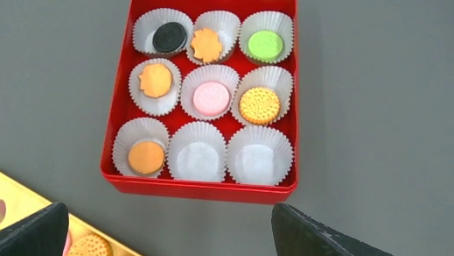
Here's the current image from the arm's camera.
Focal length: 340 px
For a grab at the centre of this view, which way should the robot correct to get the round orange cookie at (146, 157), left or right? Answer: Left
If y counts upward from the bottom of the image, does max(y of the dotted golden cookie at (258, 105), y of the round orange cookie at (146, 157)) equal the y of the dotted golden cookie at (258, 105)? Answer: Yes
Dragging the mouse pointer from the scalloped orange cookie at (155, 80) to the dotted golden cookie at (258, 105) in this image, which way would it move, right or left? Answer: Right
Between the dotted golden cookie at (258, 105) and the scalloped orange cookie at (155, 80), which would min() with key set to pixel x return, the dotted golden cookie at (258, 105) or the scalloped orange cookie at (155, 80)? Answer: The scalloped orange cookie
